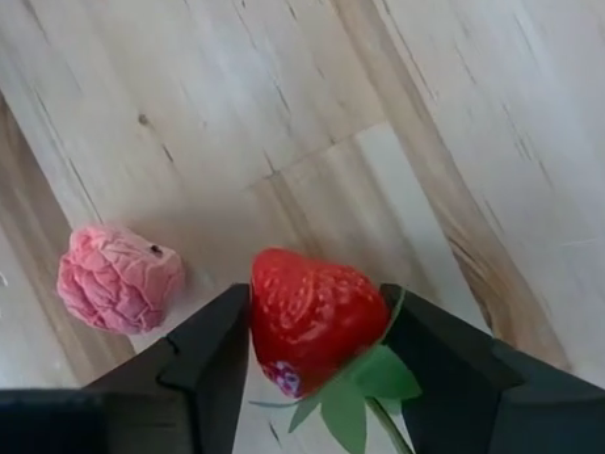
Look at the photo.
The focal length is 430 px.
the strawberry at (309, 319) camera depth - 0.088 m
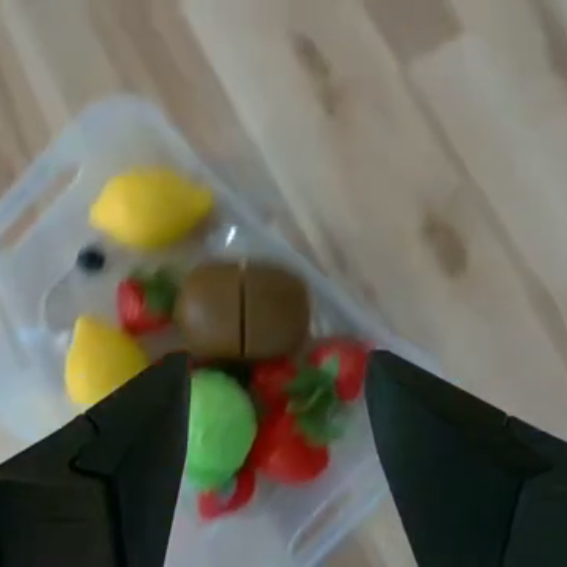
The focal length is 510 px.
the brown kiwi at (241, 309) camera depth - 0.233 m
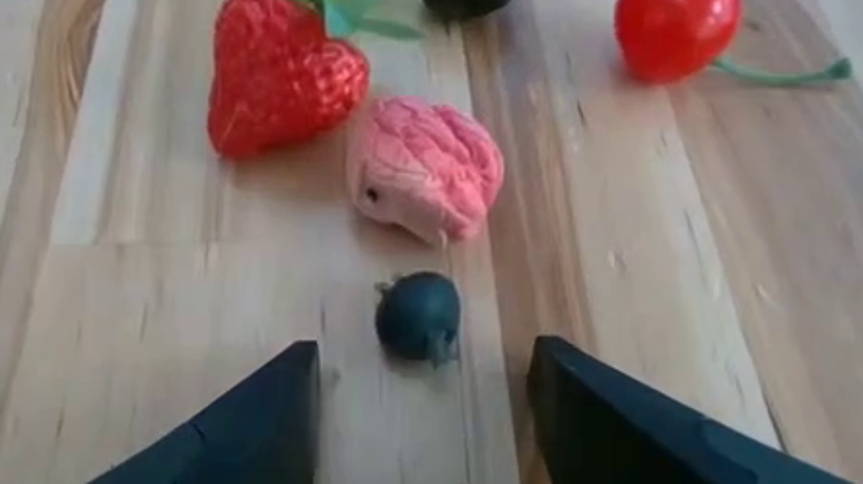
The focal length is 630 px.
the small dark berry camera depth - 0.105 m
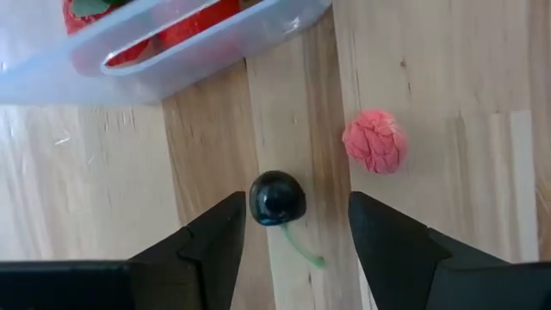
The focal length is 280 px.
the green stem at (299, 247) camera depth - 0.136 m
